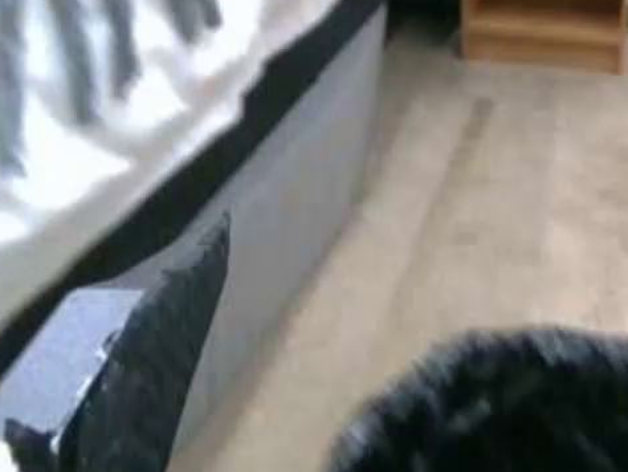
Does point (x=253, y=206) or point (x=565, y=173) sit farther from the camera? point (x=565, y=173)
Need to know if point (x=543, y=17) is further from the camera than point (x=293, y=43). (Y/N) Y
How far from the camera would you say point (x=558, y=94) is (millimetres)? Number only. 1391
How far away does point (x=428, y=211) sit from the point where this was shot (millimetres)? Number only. 1081
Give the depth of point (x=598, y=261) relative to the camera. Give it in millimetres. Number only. 932
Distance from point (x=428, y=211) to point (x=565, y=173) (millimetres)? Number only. 278
